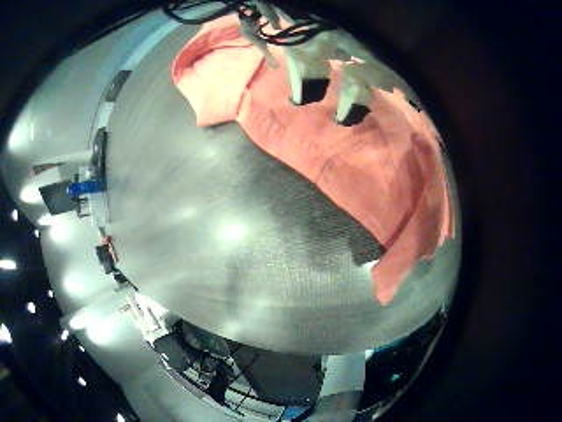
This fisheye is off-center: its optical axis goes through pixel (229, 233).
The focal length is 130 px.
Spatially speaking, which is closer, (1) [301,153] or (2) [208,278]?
(1) [301,153]

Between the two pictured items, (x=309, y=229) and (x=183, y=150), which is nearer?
(x=309, y=229)

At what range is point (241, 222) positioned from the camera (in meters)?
0.136

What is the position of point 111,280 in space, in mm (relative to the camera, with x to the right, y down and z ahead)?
(-3871, 1537, 3267)

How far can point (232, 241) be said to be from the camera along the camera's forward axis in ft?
0.487

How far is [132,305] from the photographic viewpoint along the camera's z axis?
217.6cm

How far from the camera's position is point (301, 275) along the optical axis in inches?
4.48

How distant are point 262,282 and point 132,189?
36.4 cm

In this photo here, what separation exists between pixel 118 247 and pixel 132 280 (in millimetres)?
193

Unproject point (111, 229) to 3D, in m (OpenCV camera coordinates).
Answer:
(-0.693, -0.027, 0.614)

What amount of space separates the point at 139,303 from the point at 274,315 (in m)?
2.722

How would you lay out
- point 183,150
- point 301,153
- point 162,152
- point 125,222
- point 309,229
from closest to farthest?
1. point 301,153
2. point 309,229
3. point 183,150
4. point 162,152
5. point 125,222

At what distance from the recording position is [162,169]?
0.630 ft

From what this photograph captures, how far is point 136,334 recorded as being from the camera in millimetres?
2862

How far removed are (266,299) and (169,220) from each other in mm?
188

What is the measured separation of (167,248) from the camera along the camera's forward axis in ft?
0.776

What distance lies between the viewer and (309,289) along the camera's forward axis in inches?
4.38

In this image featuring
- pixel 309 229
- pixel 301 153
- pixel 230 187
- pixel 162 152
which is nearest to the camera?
pixel 301 153

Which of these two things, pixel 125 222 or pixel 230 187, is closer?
pixel 230 187

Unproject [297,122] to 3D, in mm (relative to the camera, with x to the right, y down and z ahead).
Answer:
(50, -81, 69)

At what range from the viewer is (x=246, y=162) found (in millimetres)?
116

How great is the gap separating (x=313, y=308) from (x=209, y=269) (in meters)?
0.139

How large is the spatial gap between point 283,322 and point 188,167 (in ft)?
0.763
